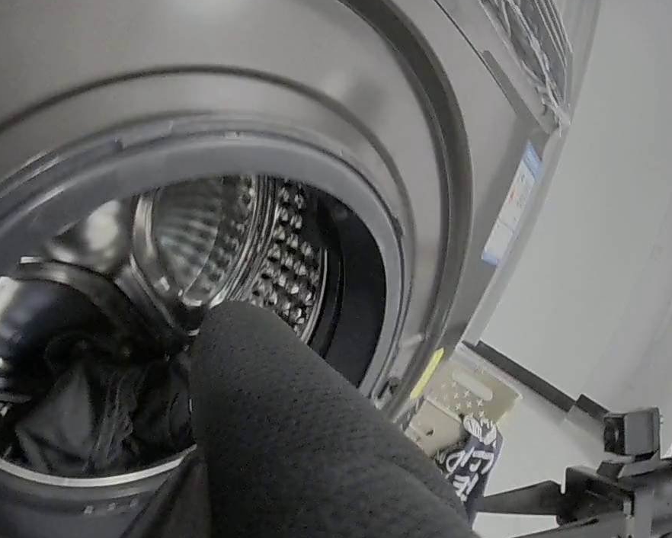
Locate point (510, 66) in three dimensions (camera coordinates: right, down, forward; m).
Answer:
(0.131, -0.139, 0.261)

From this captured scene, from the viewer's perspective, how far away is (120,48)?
0.10m

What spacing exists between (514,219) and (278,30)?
321 mm

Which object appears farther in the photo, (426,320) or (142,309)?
(142,309)

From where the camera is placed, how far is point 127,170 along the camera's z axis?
0.385ft

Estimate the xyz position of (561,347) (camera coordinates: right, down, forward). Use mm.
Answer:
(1346, 462, 2259)

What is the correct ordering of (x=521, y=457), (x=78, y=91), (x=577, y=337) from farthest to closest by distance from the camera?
1. (x=577, y=337)
2. (x=521, y=457)
3. (x=78, y=91)

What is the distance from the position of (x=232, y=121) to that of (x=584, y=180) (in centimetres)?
261.6

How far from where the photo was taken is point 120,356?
0.38 metres

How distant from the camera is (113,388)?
13.70 inches

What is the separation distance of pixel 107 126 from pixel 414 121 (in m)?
0.17

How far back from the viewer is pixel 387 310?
28.5 cm

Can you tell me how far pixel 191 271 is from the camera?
0.51 meters

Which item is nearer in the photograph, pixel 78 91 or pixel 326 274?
pixel 78 91

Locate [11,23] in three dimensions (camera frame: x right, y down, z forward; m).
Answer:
(-0.089, -0.073, 0.075)

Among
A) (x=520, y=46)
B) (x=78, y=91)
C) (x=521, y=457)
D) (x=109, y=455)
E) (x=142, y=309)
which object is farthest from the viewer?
(x=521, y=457)

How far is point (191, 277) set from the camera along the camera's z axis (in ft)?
1.70

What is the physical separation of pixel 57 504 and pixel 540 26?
1.695ft

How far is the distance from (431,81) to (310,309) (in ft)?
0.69

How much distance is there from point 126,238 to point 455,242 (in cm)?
34.3

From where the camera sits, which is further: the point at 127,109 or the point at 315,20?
the point at 315,20

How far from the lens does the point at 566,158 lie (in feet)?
7.45

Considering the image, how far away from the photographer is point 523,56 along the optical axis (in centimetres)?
26.2
